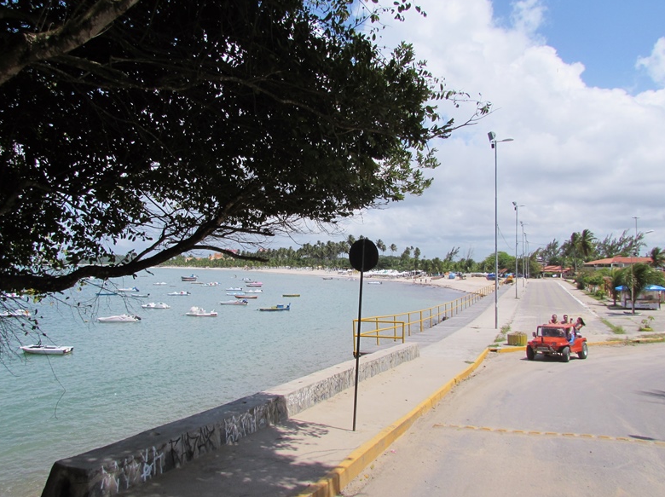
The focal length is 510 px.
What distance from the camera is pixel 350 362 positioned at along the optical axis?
11101 millimetres

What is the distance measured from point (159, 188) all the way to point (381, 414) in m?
5.06

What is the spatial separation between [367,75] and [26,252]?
15.9 feet

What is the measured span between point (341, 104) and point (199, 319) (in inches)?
1685

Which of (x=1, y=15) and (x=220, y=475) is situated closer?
(x=1, y=15)

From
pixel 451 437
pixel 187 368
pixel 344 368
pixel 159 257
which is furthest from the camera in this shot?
pixel 187 368

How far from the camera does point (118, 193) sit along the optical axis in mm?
6286

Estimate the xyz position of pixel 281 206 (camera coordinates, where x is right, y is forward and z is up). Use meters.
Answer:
(-0.74, 7.44, 0.61)

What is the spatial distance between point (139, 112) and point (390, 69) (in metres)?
2.95

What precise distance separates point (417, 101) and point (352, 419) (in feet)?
16.1

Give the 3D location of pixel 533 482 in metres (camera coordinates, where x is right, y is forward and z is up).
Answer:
(2.36, 5.98, -2.75)

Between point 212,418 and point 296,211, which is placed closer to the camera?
point 212,418

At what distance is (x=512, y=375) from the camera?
48.7 feet

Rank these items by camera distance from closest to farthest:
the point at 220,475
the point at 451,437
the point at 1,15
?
the point at 1,15 < the point at 220,475 < the point at 451,437

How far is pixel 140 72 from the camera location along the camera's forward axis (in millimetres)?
5599

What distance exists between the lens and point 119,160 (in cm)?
619

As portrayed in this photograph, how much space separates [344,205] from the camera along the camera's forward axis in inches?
315

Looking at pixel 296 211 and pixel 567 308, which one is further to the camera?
pixel 567 308

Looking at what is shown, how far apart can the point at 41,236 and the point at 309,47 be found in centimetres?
421

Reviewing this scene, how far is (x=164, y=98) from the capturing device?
574 cm

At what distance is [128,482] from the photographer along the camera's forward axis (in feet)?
15.9

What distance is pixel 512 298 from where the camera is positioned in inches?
2193

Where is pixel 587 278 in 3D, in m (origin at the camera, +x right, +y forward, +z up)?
(36.79, 73.49, -4.29)
